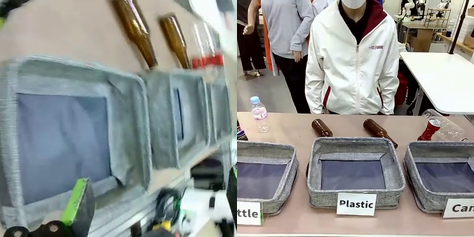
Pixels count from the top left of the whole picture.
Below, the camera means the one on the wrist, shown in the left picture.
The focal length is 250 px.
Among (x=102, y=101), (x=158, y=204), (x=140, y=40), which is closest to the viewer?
(x=102, y=101)

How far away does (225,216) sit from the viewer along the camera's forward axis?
92.0cm

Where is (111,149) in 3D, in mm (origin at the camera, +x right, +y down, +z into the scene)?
(-14, 59, 482)

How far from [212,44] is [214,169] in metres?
1.477

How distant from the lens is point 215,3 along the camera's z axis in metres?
1.480

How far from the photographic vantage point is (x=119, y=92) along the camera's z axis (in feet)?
1.607

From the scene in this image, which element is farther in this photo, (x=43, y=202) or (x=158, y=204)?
(x=158, y=204)

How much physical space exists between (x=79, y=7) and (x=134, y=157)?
317mm

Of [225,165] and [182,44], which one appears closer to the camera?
[182,44]

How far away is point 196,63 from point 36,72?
69.1 cm

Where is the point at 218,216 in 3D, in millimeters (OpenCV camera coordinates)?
(420, 410, 929)

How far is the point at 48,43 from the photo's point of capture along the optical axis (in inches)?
15.24

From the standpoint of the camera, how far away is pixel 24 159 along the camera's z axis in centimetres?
32.9

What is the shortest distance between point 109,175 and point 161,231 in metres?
0.415

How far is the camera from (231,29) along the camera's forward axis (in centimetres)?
228.9

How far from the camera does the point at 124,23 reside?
1.795 feet

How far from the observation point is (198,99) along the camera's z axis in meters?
0.750

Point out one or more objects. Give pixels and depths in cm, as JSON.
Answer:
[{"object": "Bottle basket", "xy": [0, 138], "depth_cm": 26.9}]
